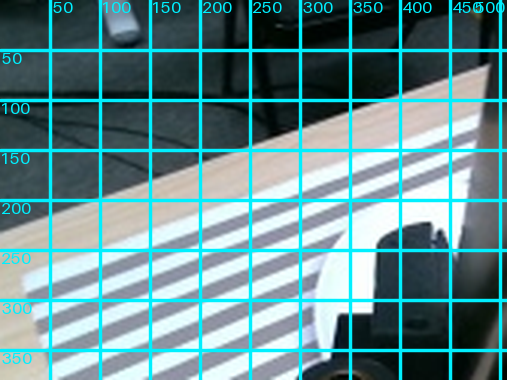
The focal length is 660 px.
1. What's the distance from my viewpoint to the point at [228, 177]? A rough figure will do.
It's roughly 49 cm from the lens.
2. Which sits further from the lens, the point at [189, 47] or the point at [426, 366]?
That would be the point at [189, 47].
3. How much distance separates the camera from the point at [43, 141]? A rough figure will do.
It's 154 cm away.
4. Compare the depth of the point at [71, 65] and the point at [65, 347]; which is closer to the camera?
Pretty sure it's the point at [65, 347].
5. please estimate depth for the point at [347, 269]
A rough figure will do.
40 cm, roughly.
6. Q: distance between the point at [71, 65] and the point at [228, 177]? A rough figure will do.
Roughly 133 cm in a straight line.
